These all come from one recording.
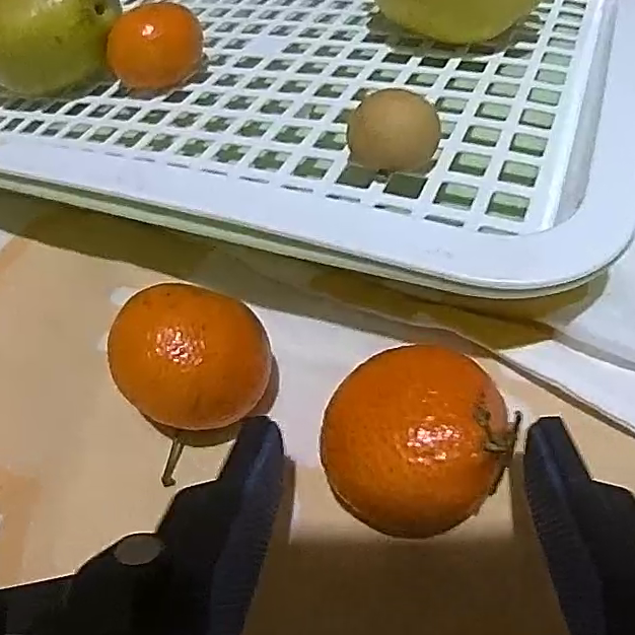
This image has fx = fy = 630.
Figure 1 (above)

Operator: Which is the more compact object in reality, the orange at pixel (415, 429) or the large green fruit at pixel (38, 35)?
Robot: The orange
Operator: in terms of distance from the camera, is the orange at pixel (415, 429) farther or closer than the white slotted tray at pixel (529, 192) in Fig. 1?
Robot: Closer
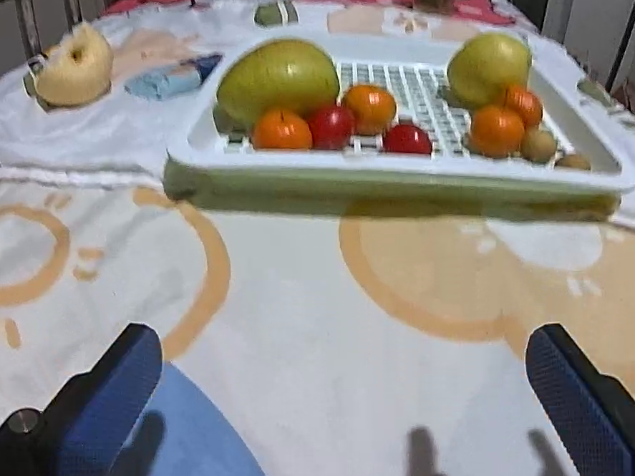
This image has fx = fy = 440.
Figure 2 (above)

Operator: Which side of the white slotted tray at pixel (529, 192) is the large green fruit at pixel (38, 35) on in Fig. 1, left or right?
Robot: Left
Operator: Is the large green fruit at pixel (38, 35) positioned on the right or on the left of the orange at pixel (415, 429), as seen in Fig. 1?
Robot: Left
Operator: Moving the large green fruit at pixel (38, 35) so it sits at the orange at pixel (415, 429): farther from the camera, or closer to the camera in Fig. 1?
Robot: Closer
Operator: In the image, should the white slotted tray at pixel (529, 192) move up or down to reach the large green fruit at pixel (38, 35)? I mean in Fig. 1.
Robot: Up
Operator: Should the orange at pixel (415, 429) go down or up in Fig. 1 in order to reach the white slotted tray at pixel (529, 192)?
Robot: Up
